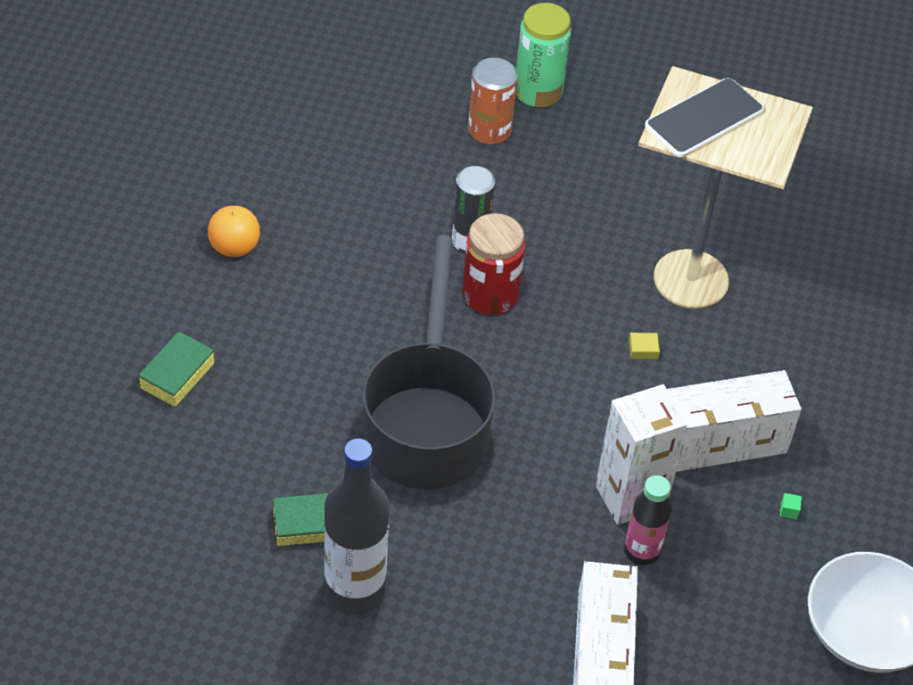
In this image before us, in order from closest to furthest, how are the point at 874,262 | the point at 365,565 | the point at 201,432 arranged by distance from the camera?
the point at 365,565
the point at 201,432
the point at 874,262

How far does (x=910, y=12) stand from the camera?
3137 millimetres

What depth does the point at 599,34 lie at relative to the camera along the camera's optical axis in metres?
3.065

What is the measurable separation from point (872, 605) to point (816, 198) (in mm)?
696

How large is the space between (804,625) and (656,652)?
0.193 metres

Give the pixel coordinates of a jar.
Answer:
[543,54]

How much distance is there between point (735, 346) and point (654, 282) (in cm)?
15.2

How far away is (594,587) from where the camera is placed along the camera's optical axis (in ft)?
7.723

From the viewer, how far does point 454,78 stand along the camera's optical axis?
298.6 cm

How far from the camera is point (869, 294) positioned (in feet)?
9.055

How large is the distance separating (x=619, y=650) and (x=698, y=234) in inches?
25.57

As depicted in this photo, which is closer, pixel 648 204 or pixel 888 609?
pixel 888 609

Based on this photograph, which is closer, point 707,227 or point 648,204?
point 707,227

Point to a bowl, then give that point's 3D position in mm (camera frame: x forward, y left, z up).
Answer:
(865, 611), at (2431, -513, -337)

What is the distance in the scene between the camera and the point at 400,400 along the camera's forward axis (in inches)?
102.18

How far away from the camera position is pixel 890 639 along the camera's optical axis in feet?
7.900

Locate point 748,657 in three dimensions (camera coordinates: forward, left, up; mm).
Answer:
(2385, -359, -388)

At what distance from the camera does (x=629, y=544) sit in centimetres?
244.3

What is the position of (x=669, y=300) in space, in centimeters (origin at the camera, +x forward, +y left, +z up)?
(272.9, -30.0, 6.0)
